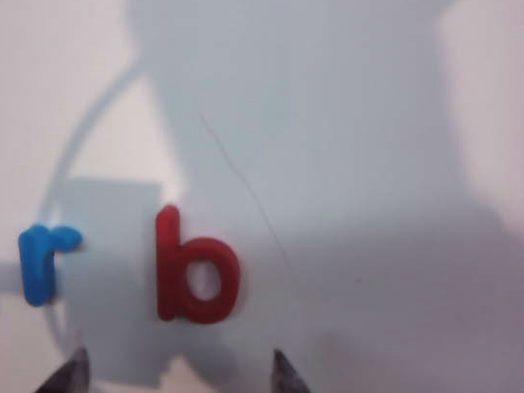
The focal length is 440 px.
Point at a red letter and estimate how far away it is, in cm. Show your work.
Location: (176, 298)
Endpoints: (156, 265), (237, 263)
Apparent size = sqrt((237 - 156)^2 + (265 - 263)^2) = 81 px
True size ≈ 2.3 cm
Depth = focal length * true size / apparent size = 440 * 2.3 / 81 = 12.5 cm
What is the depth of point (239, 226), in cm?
12.3
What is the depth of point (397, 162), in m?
0.113
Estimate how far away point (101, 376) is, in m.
0.141
